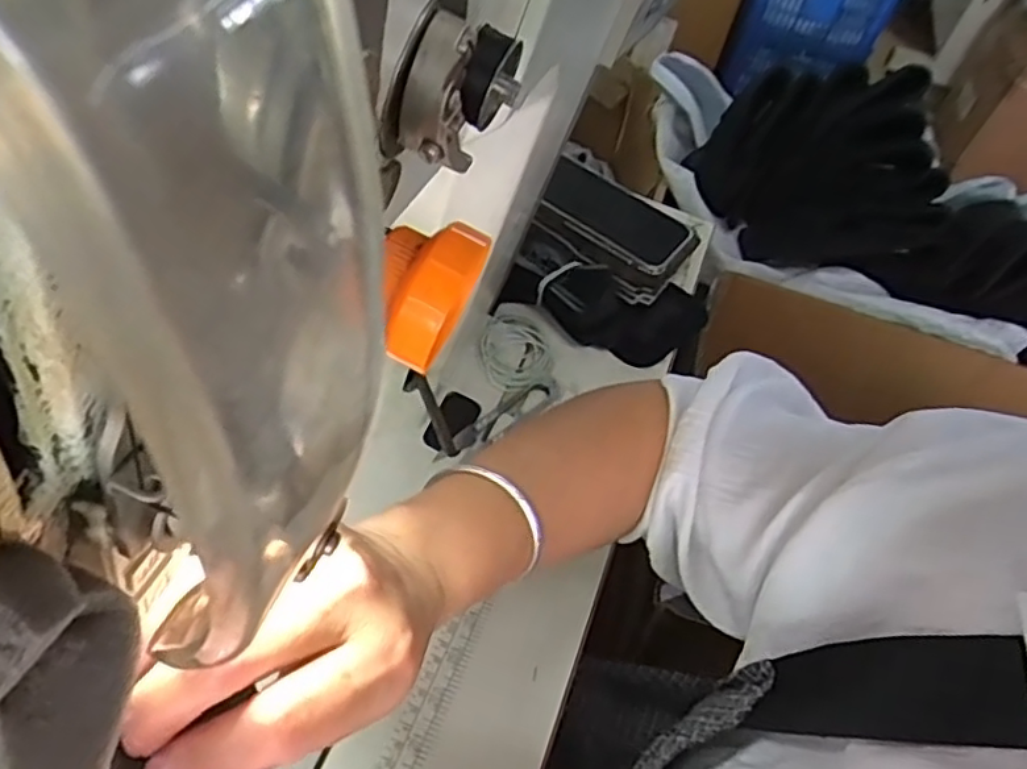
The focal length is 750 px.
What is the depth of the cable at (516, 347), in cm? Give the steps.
Edges: (511, 313), (511, 391)
Physical span ≈ 6.2 cm
Span in the image = 391 − 313 = 78 px
Distance = focal length × physical span ÷ span in the image = 750 × 6.2 ÷ 78 = 59.6 cm
